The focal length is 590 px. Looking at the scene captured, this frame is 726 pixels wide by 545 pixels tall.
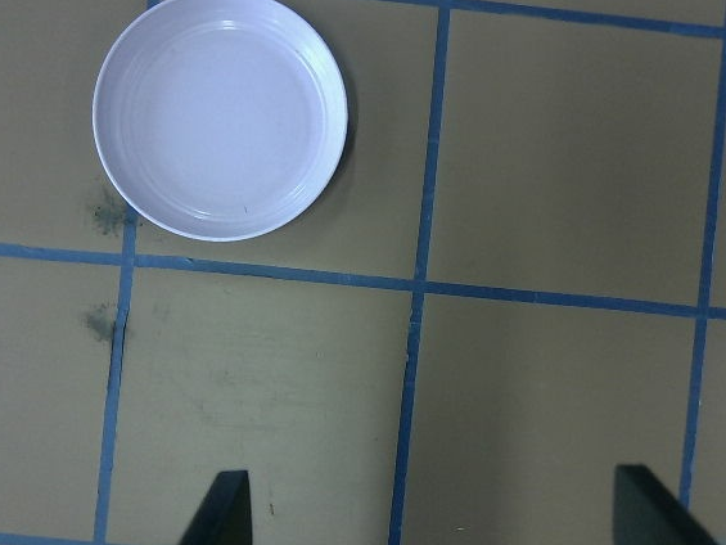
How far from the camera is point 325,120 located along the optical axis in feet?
1.571

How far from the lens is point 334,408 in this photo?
19.25 inches

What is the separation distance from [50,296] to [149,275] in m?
0.081

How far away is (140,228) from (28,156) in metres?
0.108

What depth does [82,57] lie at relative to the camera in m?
0.491

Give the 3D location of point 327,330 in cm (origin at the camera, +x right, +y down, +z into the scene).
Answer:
(-2.9, 4.8, 48.9)

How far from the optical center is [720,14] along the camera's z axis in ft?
1.593

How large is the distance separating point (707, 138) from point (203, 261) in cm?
43.2

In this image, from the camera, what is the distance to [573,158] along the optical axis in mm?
487

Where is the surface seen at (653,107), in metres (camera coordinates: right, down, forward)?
(0.243, -0.138, 0.486)

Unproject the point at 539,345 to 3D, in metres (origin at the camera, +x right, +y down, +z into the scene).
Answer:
(0.146, 0.060, 0.487)

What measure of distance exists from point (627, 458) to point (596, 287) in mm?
144

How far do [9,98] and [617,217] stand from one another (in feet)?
1.671

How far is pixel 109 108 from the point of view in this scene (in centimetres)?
47.3

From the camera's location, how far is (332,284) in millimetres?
489

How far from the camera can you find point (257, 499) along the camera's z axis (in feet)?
1.607

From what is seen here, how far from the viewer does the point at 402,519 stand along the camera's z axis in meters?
0.489

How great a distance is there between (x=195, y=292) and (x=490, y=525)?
30.8cm
